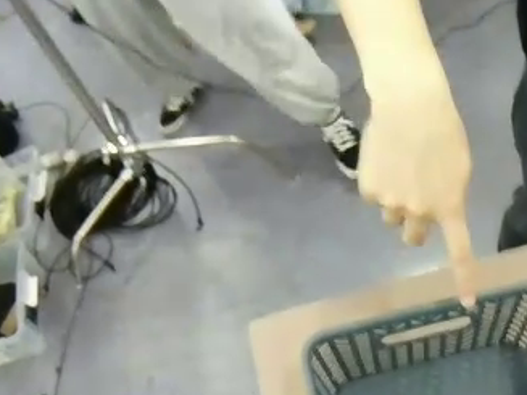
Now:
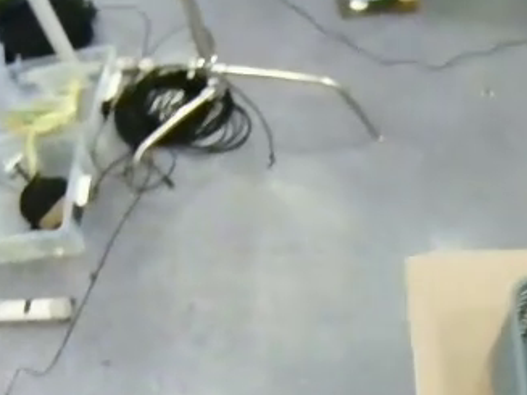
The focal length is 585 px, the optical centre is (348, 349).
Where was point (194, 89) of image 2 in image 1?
[115, 172]
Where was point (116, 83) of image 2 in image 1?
[44, 182]
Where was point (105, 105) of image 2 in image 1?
[38, 205]
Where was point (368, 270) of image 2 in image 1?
hidden
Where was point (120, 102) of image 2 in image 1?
[53, 198]
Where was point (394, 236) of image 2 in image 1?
[325, 271]
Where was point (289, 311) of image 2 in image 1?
[240, 367]
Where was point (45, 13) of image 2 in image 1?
out of view
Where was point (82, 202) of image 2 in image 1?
[34, 302]
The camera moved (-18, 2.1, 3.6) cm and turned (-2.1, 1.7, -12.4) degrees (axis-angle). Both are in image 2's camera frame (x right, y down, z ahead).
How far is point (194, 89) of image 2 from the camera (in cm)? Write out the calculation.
In image 1: (115, 172)
Lens distortion: too large to triangulate
Estimated depth ≈ 170.5 cm
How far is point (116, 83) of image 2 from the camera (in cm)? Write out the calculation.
In image 1: (44, 182)
Lens distortion: too large to triangulate
Estimated depth ≈ 168.6 cm
